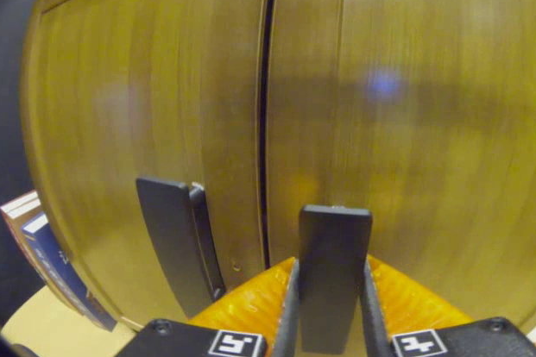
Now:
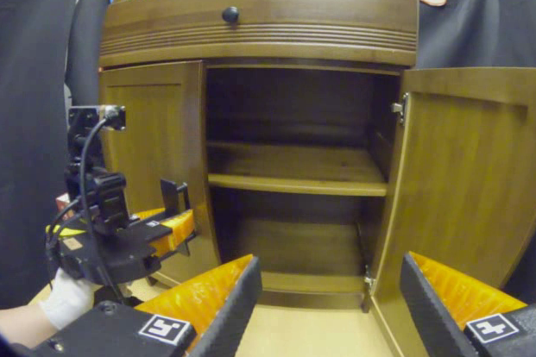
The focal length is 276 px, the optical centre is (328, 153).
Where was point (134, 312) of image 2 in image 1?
on the gripper
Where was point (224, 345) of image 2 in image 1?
on the gripper
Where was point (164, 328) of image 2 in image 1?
on the gripper
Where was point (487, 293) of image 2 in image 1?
on the gripper
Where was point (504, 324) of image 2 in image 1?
on the gripper
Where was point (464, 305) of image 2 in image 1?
on the gripper
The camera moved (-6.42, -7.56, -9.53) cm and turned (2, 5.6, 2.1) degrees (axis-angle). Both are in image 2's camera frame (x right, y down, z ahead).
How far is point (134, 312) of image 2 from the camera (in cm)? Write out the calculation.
Match in image 1: it moves with the camera, so can't triangulate
Depth by eye ~ 6.5 cm
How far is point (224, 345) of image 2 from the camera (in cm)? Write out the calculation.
Match in image 1: it moves with the camera, so can't triangulate
Depth by eye ~ 7.6 cm
